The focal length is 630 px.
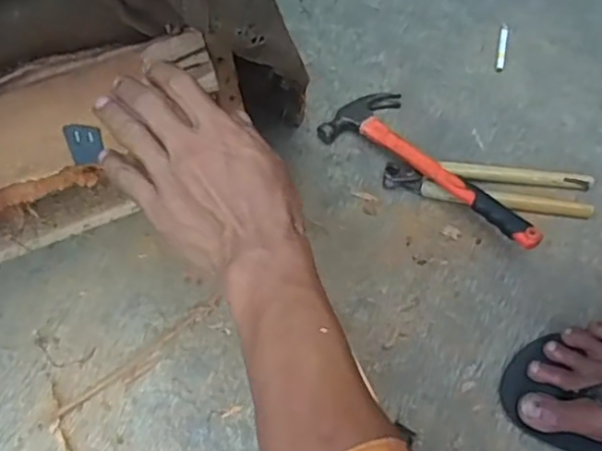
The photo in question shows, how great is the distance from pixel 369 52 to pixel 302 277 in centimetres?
50.0

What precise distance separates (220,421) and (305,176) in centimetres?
27.7

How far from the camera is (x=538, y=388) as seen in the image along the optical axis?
1.882 feet

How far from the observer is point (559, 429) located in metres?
0.55

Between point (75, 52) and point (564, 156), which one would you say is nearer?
point (75, 52)

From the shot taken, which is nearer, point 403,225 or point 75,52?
point 75,52

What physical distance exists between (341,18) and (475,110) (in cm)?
21.5

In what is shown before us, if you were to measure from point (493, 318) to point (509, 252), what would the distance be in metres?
0.07

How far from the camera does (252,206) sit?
1.240 ft

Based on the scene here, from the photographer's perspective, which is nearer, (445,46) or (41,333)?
(41,333)

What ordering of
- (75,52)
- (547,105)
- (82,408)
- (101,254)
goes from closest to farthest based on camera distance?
(75,52)
(82,408)
(101,254)
(547,105)

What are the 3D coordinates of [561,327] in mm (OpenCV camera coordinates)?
(260, 102, 625)

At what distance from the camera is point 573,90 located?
747 millimetres

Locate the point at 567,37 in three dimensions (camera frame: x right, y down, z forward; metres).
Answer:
(0.333, -0.235, 0.783)

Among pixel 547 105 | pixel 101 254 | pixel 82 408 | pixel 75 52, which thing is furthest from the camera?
pixel 547 105

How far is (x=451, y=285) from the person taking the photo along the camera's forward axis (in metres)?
0.65

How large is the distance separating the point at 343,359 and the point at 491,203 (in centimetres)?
37.8

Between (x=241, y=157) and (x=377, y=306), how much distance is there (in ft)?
0.98

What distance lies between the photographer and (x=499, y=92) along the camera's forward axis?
74.6cm

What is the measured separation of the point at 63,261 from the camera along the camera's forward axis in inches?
26.37

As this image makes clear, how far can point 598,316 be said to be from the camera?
0.63 m

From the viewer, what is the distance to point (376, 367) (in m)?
0.61

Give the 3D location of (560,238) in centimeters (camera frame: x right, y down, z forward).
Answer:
(27.3, 1.4, 65.7)
